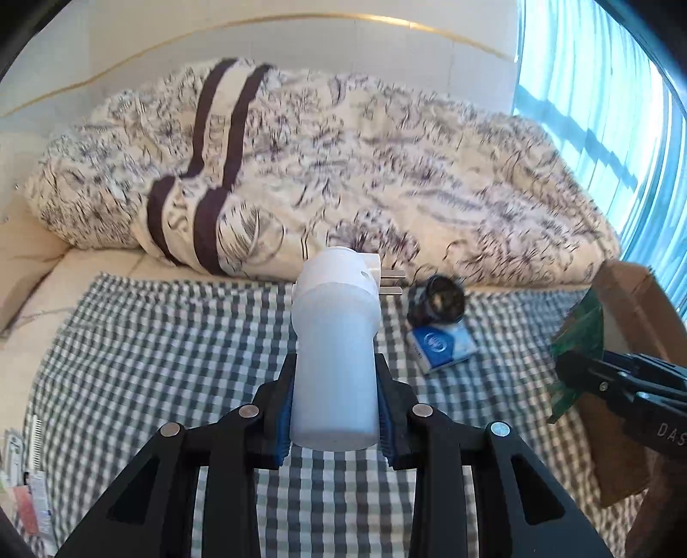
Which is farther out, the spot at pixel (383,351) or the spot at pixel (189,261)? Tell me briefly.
Probably the spot at pixel (189,261).
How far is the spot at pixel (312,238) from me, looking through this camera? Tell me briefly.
About 32.2 centimeters from the camera.
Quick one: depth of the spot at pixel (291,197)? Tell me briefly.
37.7 centimeters, roughly.
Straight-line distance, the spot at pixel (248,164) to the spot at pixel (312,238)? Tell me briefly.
It's about 26.6 centimeters.
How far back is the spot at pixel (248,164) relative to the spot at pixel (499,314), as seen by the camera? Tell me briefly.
Around 13.5 centimeters deeper.
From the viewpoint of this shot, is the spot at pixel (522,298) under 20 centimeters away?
Nope.
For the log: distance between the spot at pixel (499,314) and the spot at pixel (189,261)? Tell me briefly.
Close to 44.5 centimeters.
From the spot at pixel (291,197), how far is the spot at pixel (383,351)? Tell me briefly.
Just about 25.4 centimeters.
